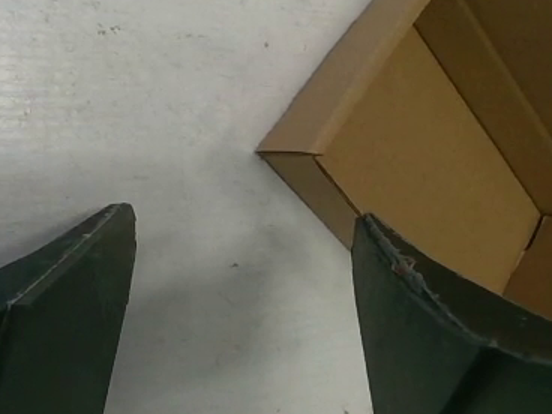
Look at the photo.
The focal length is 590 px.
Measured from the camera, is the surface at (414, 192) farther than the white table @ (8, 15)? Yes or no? yes
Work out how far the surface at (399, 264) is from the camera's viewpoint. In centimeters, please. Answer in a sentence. The estimated depth of the surface at (399, 264) from the camera is 10.6cm.
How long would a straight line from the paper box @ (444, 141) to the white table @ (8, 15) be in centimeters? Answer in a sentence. Taking depth into account, the paper box @ (444, 141) and the white table @ (8, 15) are 15.3cm apart.
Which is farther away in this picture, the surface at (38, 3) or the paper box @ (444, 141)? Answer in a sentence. In this photo, of the surface at (38, 3) and the paper box @ (444, 141), the more distant one is the paper box @ (444, 141).
